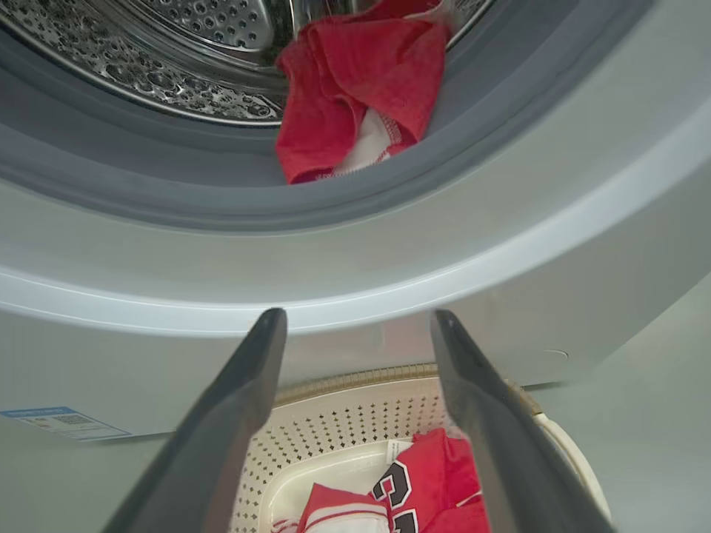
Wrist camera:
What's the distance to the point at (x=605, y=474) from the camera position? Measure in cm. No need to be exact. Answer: Close to 35 cm.
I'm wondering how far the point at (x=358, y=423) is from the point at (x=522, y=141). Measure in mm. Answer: Best guess: 287 mm.
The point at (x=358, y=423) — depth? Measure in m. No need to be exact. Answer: I'd say 0.34 m.
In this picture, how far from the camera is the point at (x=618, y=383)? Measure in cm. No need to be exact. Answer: Looks like 41 cm.
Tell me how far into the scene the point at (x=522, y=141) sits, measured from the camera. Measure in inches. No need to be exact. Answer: I'd say 7 in.
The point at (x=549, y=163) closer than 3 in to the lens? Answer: no
